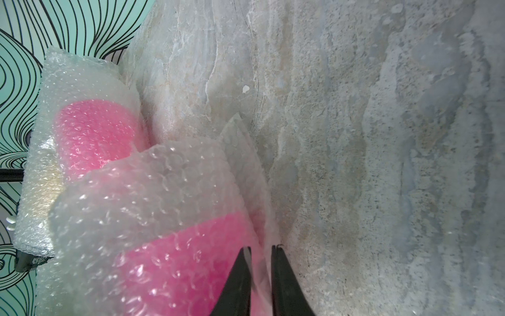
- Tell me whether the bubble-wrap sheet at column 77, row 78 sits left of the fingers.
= yes
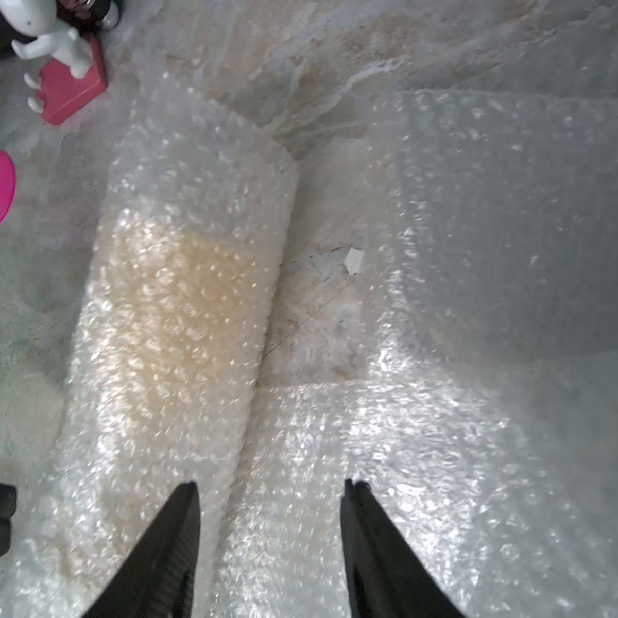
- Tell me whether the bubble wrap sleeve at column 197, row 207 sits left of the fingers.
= yes
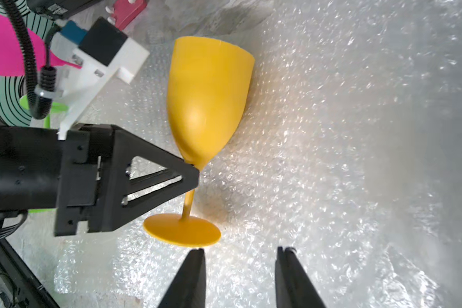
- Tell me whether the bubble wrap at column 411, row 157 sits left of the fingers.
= no
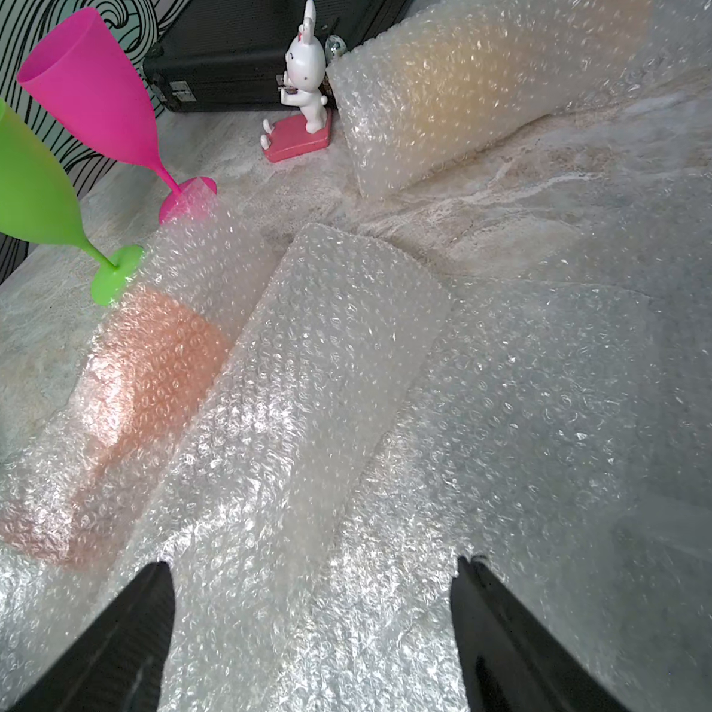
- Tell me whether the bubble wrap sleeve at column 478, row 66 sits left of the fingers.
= no
